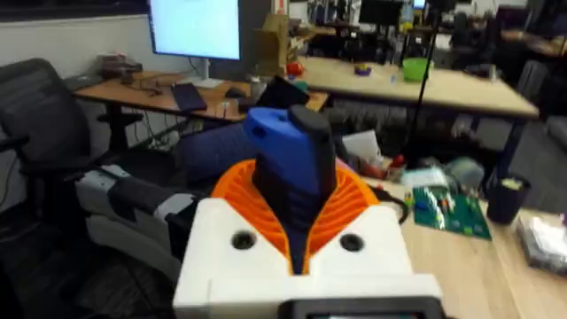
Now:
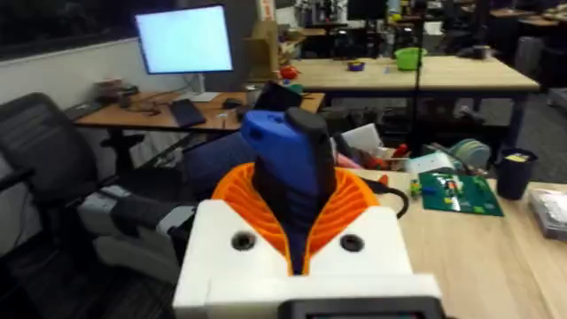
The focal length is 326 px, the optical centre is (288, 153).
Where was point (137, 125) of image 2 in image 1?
[138, 104]
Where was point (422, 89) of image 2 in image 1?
[424, 102]
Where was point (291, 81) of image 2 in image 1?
[297, 77]
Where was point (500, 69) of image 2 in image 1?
[504, 91]
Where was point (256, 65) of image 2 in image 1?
[263, 57]
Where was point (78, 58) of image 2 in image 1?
[84, 29]
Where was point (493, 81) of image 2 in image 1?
[495, 102]
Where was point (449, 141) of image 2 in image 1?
[445, 158]
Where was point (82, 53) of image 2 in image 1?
[89, 24]
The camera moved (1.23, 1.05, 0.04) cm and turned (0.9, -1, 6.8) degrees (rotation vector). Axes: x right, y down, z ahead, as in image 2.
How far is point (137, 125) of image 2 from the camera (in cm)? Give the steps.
Match in image 1: (138, 104)
Lens distortion: small
With the camera's turn undone = (138, 104) rotated by (-0.9, 1, -6.8) degrees = (141, 127)
Shift in x = 141 - 137 = 4 px, too small to triangulate
Depth ≈ 168.8 cm
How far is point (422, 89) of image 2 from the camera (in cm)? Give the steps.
Match in image 1: (424, 102)
Lens distortion: small
With the camera's turn undone = (424, 102) rotated by (-0.9, 1, -6.8) degrees = (424, 91)
Shift in x = 424 - 422 = 2 px, too small to triangulate
Depth ≈ 201.2 cm
